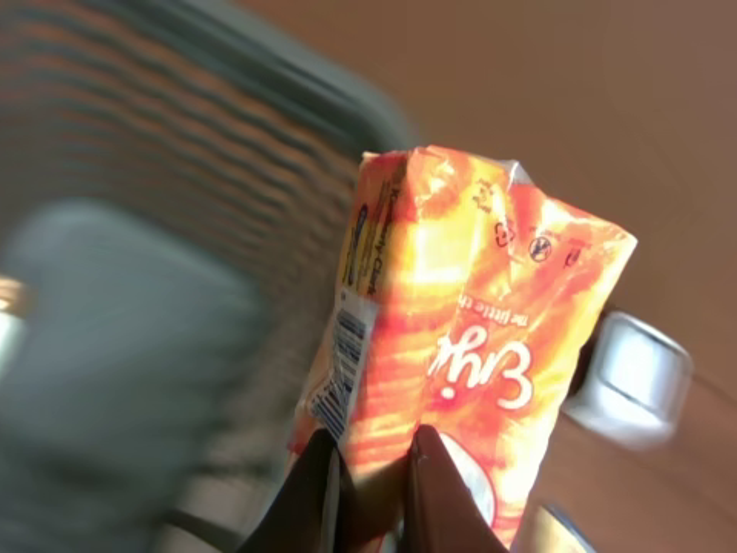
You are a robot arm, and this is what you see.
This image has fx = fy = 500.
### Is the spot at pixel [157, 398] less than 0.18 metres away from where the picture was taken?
no

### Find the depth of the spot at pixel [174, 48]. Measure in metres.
~0.470 metres

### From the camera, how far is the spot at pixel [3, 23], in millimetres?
~437 millimetres

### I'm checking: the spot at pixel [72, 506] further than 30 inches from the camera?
no

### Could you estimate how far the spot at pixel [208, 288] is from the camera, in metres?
~0.494 metres

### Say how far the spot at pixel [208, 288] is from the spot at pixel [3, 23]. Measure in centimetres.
~29.6 centimetres

